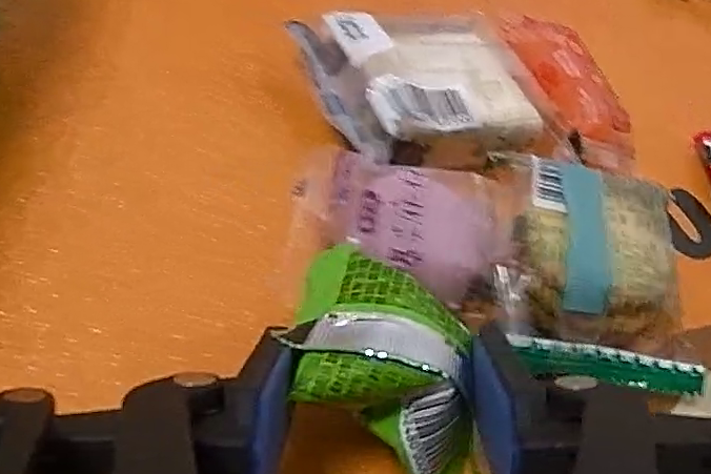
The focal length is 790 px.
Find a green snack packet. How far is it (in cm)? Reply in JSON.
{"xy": [385, 349], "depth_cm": 13.7}
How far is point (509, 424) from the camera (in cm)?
10.7
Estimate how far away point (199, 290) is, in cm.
19.0
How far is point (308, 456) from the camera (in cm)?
16.5
